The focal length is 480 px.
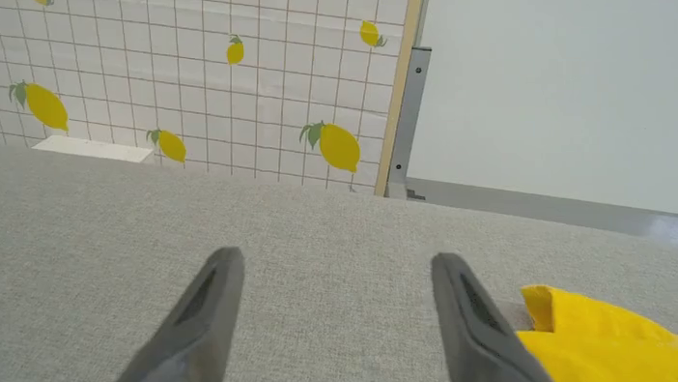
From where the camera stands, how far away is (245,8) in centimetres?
81.5

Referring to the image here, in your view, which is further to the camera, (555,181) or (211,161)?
(555,181)

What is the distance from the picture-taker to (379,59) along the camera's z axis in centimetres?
83.7

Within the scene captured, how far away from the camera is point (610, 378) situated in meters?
0.212

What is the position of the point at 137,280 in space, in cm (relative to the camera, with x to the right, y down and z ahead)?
(-11.7, 5.3, 26.9)

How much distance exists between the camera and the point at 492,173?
43.38 inches

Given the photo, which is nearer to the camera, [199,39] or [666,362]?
[666,362]

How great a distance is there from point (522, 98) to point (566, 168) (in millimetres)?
201

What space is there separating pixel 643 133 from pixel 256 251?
101.4 centimetres

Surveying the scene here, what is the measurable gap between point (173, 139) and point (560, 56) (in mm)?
782

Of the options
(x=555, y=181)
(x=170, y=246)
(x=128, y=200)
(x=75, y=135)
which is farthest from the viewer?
(x=555, y=181)

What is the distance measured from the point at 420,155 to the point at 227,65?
0.470m

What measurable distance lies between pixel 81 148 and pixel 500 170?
890 mm

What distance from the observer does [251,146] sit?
931 millimetres

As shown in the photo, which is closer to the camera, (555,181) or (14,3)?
(14,3)

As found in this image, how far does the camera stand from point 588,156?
3.496 feet

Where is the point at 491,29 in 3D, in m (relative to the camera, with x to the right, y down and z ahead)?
(0.295, -0.311, 0.957)

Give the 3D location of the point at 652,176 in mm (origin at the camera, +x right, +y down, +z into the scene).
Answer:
(694, -30, 1078)

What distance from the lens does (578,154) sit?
1065 mm

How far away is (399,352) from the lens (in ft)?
0.811

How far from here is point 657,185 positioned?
42.75 inches

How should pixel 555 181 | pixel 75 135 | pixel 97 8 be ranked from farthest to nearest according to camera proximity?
1. pixel 555 181
2. pixel 75 135
3. pixel 97 8

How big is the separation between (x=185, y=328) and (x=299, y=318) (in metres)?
0.186
